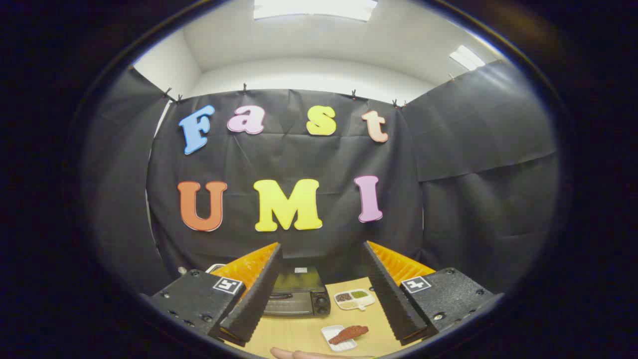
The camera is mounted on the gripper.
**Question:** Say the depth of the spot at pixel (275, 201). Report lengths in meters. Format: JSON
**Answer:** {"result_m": 0.797}

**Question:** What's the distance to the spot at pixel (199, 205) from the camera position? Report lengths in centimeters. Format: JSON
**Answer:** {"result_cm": 65.6}

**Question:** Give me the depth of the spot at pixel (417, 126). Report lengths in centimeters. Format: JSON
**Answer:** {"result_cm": 100.6}

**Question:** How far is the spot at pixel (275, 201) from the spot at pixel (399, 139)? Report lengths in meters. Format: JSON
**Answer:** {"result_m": 0.959}

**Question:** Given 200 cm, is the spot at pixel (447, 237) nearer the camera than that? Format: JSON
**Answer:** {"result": true}

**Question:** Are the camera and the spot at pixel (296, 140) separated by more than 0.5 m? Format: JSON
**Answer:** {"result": true}

